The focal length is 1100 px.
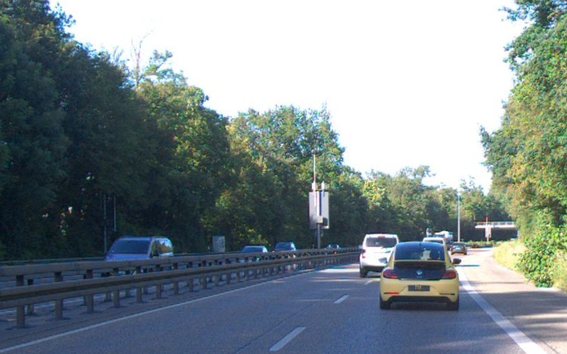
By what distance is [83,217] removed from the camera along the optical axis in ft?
253

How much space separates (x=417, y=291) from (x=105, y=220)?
55414 mm

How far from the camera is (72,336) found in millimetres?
17015

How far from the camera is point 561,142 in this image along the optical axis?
1849 inches

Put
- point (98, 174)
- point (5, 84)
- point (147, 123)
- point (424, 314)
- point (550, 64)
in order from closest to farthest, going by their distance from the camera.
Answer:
1. point (424, 314)
2. point (550, 64)
3. point (5, 84)
4. point (98, 174)
5. point (147, 123)

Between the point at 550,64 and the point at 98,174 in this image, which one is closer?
the point at 550,64

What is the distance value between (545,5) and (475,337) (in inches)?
1195

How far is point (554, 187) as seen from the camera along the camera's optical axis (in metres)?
60.1

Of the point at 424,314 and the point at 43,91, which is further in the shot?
the point at 43,91

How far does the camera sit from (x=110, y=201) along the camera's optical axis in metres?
76.4

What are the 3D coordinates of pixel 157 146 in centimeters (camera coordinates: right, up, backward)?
(-844, 191, -7678)

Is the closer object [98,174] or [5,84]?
[5,84]

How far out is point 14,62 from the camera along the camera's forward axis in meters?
56.0

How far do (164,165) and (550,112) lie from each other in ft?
115

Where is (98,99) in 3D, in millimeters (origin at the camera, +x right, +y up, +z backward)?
(-10335, 4150, -64140)

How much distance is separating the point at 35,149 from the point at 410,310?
121 feet

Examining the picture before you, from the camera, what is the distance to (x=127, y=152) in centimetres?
6673

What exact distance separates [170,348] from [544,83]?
36.3 metres

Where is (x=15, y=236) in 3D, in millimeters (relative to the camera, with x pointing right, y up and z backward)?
(-14314, -3099, -61351)

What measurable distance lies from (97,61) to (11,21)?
794 cm

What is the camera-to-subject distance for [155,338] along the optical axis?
54.8 ft

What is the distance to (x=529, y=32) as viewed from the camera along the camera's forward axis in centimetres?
4697

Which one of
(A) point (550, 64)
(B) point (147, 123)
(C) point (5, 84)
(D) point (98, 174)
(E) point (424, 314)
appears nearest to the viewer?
(E) point (424, 314)
